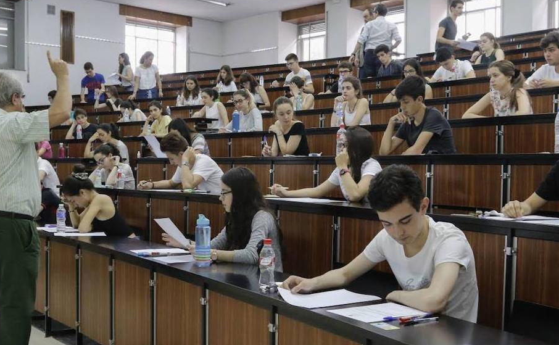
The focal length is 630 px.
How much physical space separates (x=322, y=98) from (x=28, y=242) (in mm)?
5106

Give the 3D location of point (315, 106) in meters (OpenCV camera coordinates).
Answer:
(0.45, -0.82, 7.83)

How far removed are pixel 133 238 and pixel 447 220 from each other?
6.99 ft

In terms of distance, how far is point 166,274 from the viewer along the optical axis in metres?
2.93

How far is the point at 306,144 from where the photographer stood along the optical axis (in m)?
5.16

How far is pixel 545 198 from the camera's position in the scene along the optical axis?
267 cm

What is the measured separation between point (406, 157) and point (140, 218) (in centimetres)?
218

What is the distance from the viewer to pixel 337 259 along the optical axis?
3274 mm

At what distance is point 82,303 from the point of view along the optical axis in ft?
12.5

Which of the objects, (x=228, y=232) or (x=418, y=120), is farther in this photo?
(x=418, y=120)

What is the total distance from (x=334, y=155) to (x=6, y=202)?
9.19 ft

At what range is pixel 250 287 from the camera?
2.38 meters

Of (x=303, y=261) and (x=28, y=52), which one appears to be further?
(x=28, y=52)

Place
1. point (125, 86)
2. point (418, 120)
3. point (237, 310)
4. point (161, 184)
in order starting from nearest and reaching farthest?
point (237, 310) → point (418, 120) → point (161, 184) → point (125, 86)

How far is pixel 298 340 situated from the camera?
210 centimetres

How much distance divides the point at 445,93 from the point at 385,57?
5.78ft

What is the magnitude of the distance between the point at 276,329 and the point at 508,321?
90cm

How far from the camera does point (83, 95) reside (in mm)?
13098

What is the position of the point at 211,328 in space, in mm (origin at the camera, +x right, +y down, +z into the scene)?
(-282, 643, 2600)

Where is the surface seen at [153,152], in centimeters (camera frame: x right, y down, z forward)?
(-138, -22, 693)

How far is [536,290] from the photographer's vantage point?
2389 millimetres

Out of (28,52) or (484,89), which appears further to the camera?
(28,52)

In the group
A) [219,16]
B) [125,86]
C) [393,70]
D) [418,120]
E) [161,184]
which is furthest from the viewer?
[219,16]
